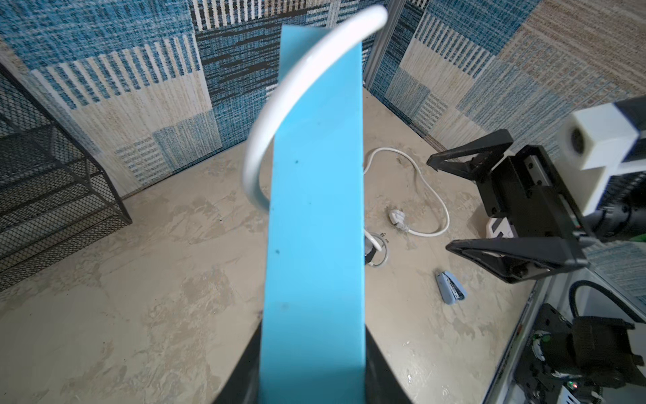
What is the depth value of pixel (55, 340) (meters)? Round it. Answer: Around 0.35 m.
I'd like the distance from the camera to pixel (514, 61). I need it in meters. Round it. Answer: Around 0.51 m.
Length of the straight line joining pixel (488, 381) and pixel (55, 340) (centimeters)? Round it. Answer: Estimated: 74 cm.
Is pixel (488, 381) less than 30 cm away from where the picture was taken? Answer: Nope
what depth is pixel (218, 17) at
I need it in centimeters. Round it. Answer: Close to 37 cm.
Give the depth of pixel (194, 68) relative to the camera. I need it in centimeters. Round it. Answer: Somewhere near 40 cm.
